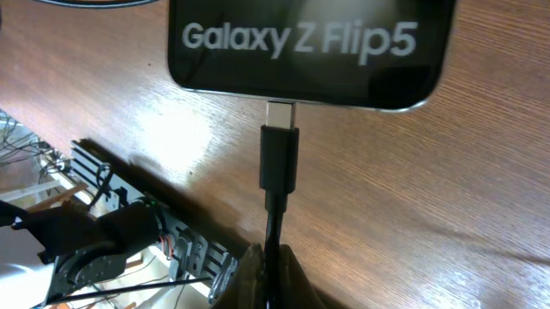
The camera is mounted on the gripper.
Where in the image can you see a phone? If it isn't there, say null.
[307, 41]
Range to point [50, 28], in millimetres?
The depth of point [50, 28] is 454 millimetres.
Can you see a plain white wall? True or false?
False
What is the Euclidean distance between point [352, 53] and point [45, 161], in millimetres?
Point [352, 53] and point [45, 161] sit about 3031 millimetres from each other.
